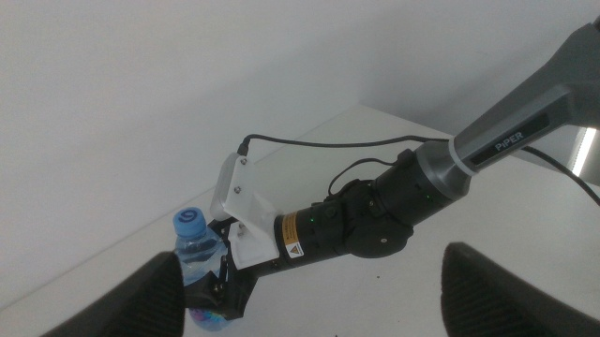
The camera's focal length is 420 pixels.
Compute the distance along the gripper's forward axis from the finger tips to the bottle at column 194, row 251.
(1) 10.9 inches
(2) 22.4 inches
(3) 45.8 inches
1

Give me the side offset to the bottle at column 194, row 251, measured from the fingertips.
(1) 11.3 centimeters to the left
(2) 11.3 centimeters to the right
1

